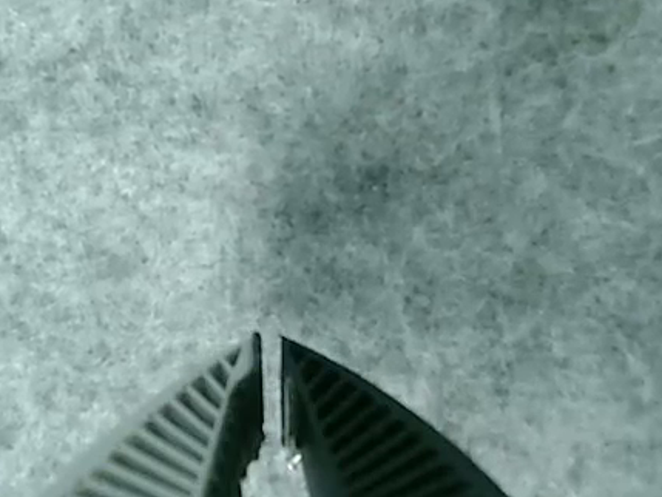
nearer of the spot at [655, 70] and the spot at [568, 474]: The spot at [655, 70].
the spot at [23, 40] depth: 12.7 cm.
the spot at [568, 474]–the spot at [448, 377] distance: 3.2 cm.
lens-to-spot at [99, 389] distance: 14.2 cm.
